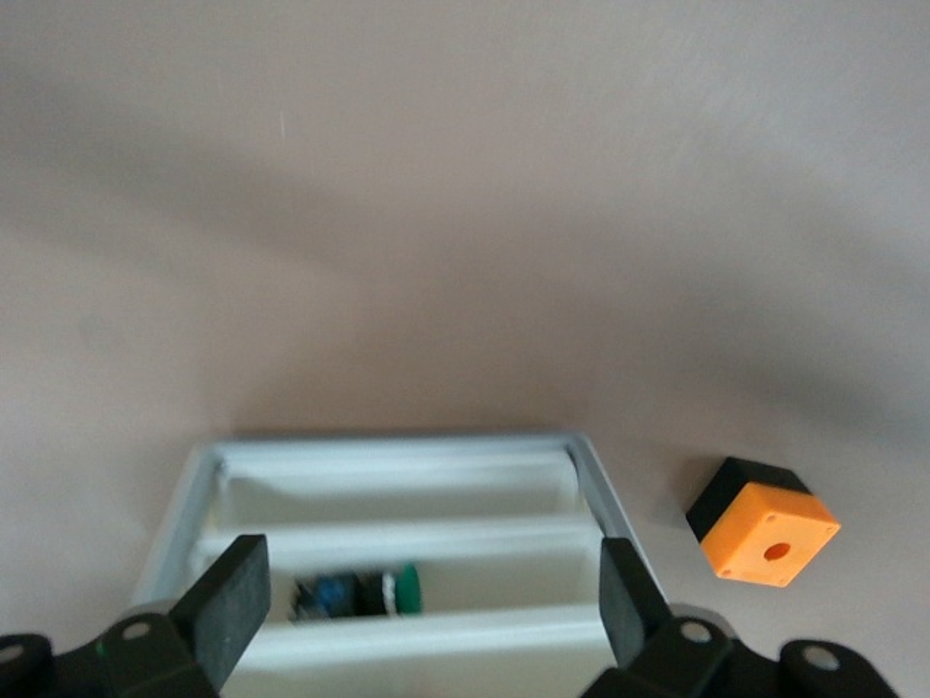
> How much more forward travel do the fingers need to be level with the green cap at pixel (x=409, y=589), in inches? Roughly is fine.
About 7 in.
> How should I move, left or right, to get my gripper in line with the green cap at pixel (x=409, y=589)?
Left.
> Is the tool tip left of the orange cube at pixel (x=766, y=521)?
Yes.
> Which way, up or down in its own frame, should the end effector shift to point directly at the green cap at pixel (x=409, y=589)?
Down.
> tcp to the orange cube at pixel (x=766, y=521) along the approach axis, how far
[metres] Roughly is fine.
About 0.25 m.
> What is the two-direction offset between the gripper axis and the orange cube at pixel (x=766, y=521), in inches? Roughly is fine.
Right by 9 in; down by 3 in.
